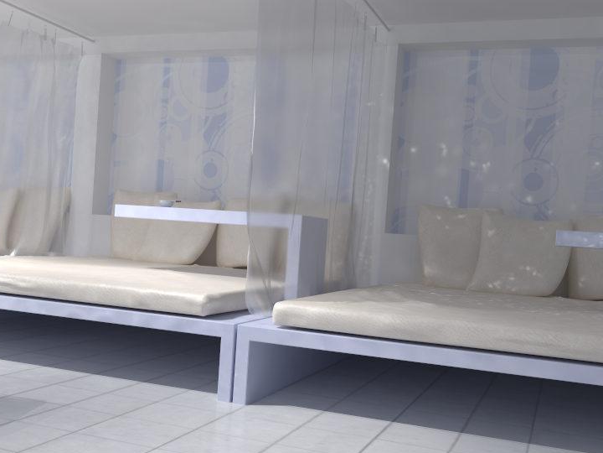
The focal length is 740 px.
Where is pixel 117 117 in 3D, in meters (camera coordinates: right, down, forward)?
(-1.39, -0.82, 5.62)

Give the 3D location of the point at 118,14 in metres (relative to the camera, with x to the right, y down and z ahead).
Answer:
(-1.19, -1.38, 4.85)

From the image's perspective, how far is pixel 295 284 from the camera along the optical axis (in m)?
3.40

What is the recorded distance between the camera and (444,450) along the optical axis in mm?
2363

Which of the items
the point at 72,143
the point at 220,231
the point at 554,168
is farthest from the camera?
the point at 72,143

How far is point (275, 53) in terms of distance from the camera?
117 inches

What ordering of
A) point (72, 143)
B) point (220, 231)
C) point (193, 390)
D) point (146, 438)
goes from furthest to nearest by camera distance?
point (72, 143), point (220, 231), point (193, 390), point (146, 438)

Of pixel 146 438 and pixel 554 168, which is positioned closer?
pixel 146 438

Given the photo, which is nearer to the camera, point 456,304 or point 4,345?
point 456,304

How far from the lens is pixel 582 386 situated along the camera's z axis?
146 inches

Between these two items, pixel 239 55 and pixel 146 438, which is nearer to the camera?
pixel 146 438

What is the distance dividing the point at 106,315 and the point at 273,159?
3.06 ft

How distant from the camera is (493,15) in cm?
441

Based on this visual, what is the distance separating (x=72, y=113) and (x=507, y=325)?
3.76 meters

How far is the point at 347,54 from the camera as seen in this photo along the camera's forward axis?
391 cm

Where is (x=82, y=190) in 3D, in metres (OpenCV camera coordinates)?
(-1.62, -0.27, 5.46)

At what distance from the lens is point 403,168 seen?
487cm

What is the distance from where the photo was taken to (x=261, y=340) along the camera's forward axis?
2.76 metres

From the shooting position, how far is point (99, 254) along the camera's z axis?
5.40 metres

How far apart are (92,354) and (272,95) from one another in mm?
1589

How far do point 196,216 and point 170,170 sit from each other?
1.76 meters

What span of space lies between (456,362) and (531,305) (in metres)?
1.00

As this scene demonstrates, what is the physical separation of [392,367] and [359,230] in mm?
885
